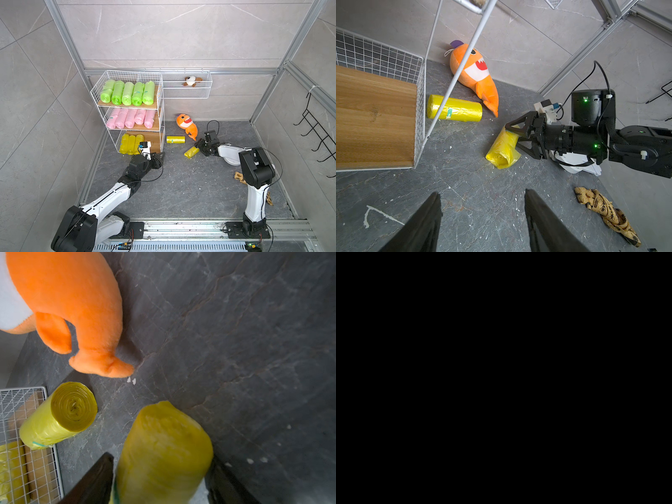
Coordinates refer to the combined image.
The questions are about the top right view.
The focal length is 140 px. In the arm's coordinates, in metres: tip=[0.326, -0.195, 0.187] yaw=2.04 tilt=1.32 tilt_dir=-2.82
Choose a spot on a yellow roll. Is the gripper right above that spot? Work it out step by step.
Yellow roll: pixel (502, 150)
Spot straight below the gripper: (423, 241)
Error right in the image ≈ 0.118 m
Error up in the image ≈ 0.151 m
Image right, in the arm's axes = (cos(yaw), sin(yaw)) = (cos(2.04), sin(2.04)) = (-0.452, 0.892)
Image up, in the arm's axes = (-sin(yaw), cos(yaw)) = (-0.892, -0.452)
Move = error right × image right + error up × image up = 0.118 × (-0.452, 0.892) + 0.151 × (-0.892, -0.452) = (-0.188, 0.037) m
Target = tip + move = (0.326, -0.195) + (-0.188, 0.037) = (0.138, -0.158) m
Distance to move = √((-0.188)² + 0.037²) = 0.192 m
Lined up (within 0.02 m)? 0.192 ≥ 0.02, so no
